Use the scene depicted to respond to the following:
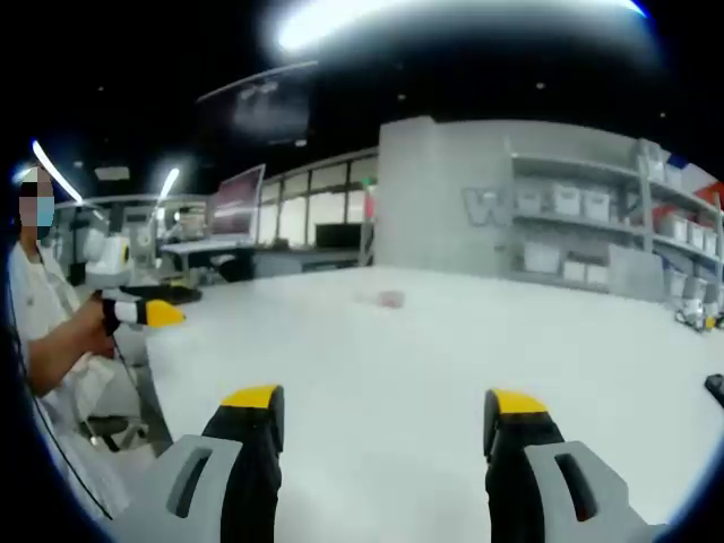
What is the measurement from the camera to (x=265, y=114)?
591mm

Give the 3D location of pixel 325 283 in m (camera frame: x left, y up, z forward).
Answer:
(0.173, -0.015, 0.773)

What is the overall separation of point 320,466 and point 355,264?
10.174 ft

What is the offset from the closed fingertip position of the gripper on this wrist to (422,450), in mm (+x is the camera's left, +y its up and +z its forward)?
(-21, -70, 11)

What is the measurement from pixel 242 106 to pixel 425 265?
3.081m

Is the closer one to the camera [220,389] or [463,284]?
[220,389]

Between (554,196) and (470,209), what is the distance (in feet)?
4.303

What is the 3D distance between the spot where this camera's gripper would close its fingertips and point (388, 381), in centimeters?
12.1

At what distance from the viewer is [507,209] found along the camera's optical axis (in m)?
2.813

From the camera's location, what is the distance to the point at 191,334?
278mm

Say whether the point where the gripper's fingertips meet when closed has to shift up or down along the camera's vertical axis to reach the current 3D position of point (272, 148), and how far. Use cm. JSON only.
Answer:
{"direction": "up", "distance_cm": 47.8}

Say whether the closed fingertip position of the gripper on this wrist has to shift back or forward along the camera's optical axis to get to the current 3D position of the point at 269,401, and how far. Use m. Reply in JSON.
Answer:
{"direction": "back", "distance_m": 0.042}

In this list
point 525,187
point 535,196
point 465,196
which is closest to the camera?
point 535,196

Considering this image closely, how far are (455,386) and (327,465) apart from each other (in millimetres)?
157

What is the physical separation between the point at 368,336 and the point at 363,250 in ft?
10.024

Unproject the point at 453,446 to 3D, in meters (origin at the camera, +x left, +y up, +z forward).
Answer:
(-0.056, -0.126, 0.141)

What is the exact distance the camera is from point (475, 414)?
0.581ft

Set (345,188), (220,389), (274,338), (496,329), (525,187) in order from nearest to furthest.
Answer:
(220,389), (274,338), (496,329), (525,187), (345,188)

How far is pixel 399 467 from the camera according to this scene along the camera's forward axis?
12.3 cm

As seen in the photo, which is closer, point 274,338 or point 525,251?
point 274,338

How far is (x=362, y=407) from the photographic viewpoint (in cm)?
19.0

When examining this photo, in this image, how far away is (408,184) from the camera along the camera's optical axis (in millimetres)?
3341

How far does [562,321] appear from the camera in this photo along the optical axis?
1.407 feet

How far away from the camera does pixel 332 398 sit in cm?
19.9

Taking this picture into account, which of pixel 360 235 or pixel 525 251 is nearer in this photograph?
pixel 525 251

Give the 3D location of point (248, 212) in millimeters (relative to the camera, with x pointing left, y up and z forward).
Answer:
(409, 210, 652)

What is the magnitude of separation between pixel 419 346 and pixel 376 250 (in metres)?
3.359
